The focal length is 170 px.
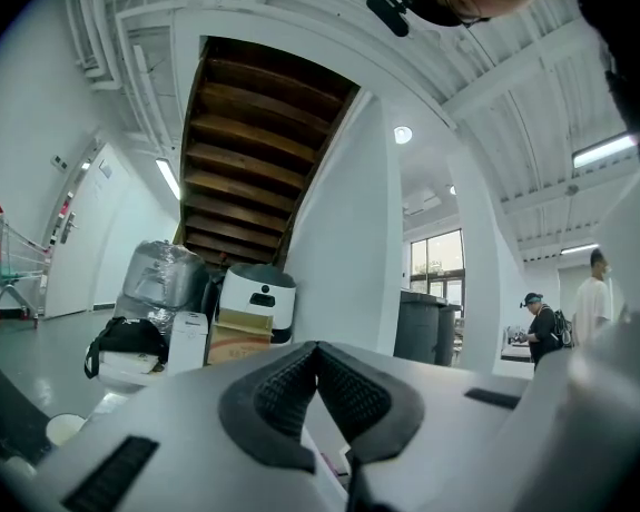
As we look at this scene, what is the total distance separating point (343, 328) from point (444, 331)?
3.122 ft

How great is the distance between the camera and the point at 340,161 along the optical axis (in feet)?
4.466

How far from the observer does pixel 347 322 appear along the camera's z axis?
2.365ft

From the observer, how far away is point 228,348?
704 millimetres

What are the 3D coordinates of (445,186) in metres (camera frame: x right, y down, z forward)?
(4.343, -2.424, 4.805)

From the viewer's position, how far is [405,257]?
23.205ft

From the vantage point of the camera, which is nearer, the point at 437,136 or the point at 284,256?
the point at 284,256

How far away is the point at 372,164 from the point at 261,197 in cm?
115.9

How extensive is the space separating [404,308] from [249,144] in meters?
1.704

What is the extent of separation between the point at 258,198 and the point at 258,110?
2.649 ft

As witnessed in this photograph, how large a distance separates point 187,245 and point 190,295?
1213 mm

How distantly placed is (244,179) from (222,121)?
22.87 inches

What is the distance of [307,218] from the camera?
183.8cm

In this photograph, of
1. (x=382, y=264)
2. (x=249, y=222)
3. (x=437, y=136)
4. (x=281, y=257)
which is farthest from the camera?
(x=437, y=136)

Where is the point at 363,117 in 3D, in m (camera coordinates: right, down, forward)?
(0.362, -1.147, 1.140)

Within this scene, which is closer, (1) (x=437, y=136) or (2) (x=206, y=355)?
(2) (x=206, y=355)

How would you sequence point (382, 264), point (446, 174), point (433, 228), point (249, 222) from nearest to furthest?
point (382, 264) < point (249, 222) < point (446, 174) < point (433, 228)

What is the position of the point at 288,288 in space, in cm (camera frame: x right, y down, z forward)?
(-22.0, 23.3, 115.8)

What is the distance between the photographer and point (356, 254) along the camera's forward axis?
0.806 m

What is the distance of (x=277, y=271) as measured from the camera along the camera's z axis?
1.158 meters

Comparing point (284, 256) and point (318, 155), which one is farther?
point (284, 256)

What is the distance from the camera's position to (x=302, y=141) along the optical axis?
135.4cm

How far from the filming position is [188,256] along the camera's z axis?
100.5 cm
